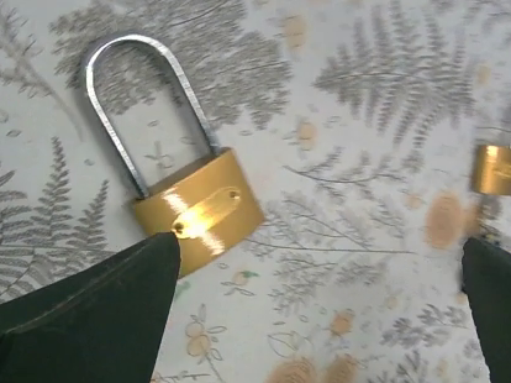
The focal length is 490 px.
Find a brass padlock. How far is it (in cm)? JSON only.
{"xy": [205, 203], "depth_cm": 23.6}
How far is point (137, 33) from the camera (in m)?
0.220
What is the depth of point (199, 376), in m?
0.267
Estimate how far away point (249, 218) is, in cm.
25.4
